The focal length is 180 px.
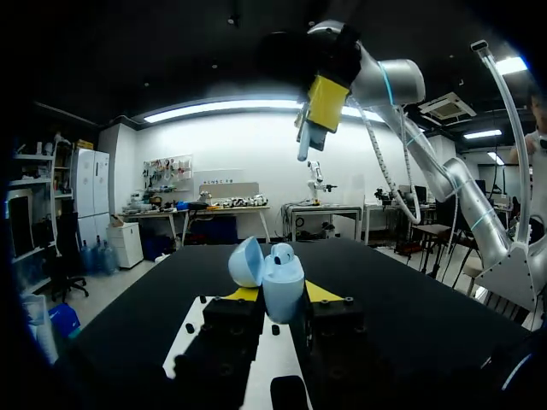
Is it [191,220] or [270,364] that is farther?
[191,220]

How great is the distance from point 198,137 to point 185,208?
138.3 centimetres

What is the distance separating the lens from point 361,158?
3.160 m

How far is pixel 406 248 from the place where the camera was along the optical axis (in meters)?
2.429

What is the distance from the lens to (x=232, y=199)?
109.41 inches

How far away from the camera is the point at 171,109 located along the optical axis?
2194 mm

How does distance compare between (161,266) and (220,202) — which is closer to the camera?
(161,266)

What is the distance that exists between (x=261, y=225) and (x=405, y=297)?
2865 mm

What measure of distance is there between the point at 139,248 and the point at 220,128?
2.461 meters

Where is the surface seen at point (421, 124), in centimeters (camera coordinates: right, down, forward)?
(303.8, -203.8, 280.2)

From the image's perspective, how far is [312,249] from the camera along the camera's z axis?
595 mm

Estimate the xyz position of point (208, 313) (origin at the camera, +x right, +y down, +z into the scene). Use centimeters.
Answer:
(-3.5, 4.4, 6.8)

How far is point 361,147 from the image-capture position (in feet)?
10.341

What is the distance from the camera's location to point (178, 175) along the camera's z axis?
276.5cm

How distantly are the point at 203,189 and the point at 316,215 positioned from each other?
2.031m

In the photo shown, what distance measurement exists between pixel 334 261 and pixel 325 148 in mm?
2980

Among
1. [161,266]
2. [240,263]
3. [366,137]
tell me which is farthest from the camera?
[366,137]

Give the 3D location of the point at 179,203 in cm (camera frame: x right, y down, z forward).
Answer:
(-162.3, -17.3, 241.3)

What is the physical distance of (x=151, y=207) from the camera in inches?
96.26

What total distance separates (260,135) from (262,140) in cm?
11.1

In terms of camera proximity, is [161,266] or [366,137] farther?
[366,137]

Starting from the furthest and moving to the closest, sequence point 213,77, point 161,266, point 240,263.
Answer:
point 213,77 > point 161,266 > point 240,263

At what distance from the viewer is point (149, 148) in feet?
8.701
